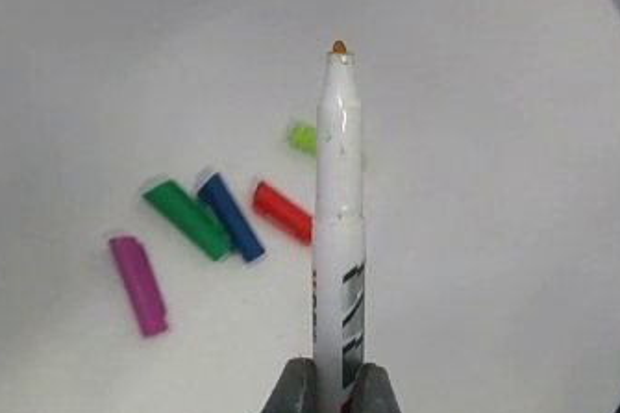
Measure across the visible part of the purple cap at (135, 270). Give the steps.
Real span ≈ 4.3 cm
Opposite edges: (123, 235), (158, 334)
Span in pixels = √((158 - 123)² + (334 - 235)²) = 105 px
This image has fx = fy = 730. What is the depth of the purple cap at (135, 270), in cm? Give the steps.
Depth = focal length · real span / span in pixels = 730 · 4.3 / 105 = 29.9 cm
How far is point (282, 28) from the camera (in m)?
0.369
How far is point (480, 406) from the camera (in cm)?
39.1
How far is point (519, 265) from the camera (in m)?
0.432
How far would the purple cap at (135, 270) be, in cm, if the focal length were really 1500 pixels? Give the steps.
Depth = focal length · real span / span in pixels = 1500 · 4.3 / 105 = 61.4 cm
